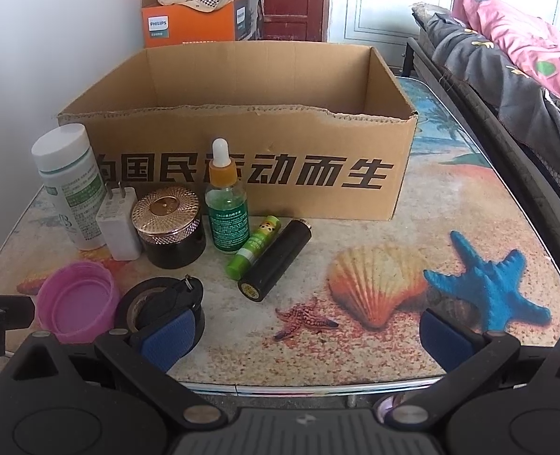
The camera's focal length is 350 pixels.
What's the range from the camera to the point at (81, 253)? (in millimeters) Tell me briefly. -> The point at (81, 253) appears at a camera distance of 296 millimeters.
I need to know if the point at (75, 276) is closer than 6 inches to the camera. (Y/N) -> N
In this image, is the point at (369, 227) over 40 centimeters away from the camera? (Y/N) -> N
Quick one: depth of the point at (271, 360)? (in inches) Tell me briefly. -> In this image, the depth of the point at (271, 360) is roughly 8.8 inches.
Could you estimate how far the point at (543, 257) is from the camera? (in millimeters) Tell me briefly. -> From the viewpoint of this photo, the point at (543, 257) is 283 millimeters away.
